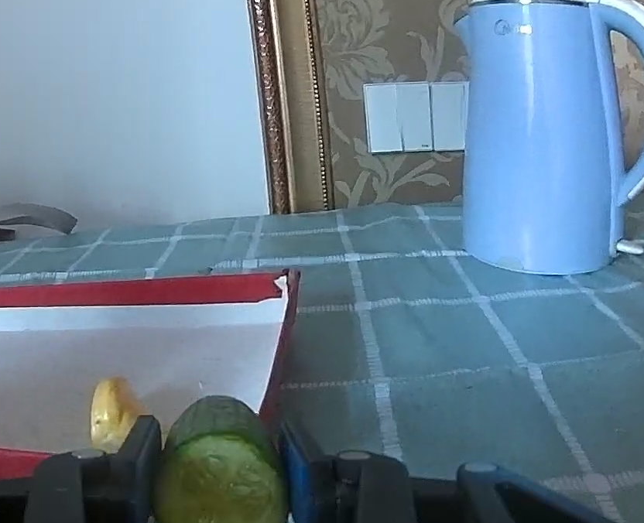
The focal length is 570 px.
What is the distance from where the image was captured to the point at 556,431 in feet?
0.863

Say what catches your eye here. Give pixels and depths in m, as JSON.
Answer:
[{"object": "blue kettle", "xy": [546, 138], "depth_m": 0.448}, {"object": "tray", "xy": [51, 293], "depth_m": 0.392}]

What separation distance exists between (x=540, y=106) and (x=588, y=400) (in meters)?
0.258

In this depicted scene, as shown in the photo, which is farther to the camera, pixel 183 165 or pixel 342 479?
pixel 183 165

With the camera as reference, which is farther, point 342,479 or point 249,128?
point 249,128

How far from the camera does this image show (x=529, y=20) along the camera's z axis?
428 millimetres

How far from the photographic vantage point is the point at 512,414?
0.281 metres

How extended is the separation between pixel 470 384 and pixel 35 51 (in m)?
0.777

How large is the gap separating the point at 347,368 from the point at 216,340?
8.8 centimetres

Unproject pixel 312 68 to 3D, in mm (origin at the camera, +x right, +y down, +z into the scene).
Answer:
(-7, -244, 707)

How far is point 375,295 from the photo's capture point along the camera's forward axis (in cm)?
44.4

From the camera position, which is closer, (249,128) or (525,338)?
(525,338)

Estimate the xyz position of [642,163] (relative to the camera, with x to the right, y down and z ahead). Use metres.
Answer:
(0.276, -0.084, 0.433)

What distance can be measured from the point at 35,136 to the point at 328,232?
0.506 metres

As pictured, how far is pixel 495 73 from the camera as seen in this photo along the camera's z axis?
1.518 ft

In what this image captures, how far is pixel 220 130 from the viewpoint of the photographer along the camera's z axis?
0.814 metres

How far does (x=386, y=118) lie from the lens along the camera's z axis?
0.737m

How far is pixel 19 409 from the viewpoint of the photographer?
0.955 feet
